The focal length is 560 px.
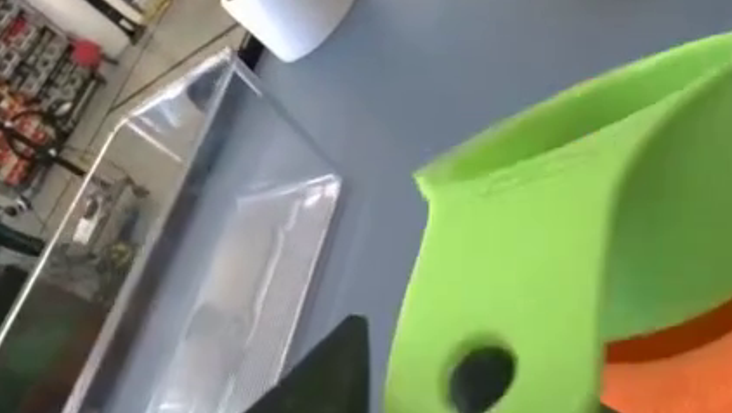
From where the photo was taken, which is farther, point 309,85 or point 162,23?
point 162,23

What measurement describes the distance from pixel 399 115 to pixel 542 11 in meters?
0.103

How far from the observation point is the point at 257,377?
12.20 inches

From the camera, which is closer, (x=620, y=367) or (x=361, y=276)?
(x=620, y=367)

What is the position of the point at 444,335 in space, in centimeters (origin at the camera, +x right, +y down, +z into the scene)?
(1.2, 1.9, 8.2)

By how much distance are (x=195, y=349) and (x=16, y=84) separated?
4.104 meters

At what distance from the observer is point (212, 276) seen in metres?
0.412

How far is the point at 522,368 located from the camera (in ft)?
0.227

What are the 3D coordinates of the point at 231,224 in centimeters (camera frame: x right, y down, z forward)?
(-10.6, 1.5, 44.1)

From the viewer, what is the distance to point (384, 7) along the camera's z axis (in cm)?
48.3

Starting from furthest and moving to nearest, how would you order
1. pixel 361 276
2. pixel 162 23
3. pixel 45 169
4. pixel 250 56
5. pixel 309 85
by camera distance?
pixel 162 23 → pixel 45 169 → pixel 250 56 → pixel 309 85 → pixel 361 276

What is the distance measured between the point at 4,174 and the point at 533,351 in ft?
11.865

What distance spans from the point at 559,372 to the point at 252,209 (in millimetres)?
381

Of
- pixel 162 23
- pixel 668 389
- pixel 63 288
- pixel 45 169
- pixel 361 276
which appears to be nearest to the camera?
pixel 668 389

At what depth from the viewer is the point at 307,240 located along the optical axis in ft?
1.166

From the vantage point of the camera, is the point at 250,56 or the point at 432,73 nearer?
the point at 432,73

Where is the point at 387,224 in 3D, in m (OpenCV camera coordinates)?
(0.012, 0.010, 0.314)

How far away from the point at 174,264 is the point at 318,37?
24.4cm

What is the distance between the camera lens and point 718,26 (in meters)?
0.238

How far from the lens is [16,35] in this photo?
3.816 metres

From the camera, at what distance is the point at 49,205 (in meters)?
3.188

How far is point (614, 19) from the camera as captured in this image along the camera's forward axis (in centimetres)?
28.3

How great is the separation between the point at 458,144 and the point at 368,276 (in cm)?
8.7
